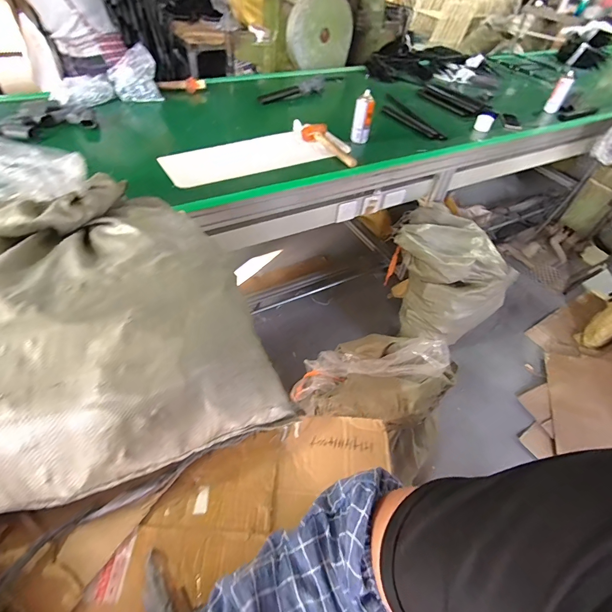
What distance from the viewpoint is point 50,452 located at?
0.423 meters

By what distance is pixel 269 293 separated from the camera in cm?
193.1

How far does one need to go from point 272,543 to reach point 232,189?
112.4 cm

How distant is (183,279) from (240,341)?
0.129 m

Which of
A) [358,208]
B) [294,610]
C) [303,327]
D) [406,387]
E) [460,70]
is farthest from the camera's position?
[460,70]

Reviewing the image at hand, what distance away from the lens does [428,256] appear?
146.3 centimetres

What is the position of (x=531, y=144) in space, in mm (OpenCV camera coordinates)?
(1126, -808, 1782)

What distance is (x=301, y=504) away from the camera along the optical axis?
545mm

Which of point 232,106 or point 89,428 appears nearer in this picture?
point 89,428

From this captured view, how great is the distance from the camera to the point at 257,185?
1.245 m

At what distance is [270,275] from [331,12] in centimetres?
145.8

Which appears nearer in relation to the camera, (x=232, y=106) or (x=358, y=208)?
(x=358, y=208)

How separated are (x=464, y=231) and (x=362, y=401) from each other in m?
1.126

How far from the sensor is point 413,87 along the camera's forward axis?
6.403 ft

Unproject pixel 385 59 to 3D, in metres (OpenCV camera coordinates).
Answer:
(0.467, -1.443, 2.087)

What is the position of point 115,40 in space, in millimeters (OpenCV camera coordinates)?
(-879, -1222, 1645)

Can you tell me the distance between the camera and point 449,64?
6.907 feet

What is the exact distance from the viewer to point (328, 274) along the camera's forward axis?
6.823 ft

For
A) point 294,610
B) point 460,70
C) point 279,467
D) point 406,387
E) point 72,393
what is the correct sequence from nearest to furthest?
point 294,610
point 72,393
point 279,467
point 406,387
point 460,70

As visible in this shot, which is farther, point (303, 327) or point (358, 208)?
point (303, 327)

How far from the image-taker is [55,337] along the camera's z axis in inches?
17.40

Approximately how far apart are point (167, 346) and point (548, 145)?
2143 millimetres

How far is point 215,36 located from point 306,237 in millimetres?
1314
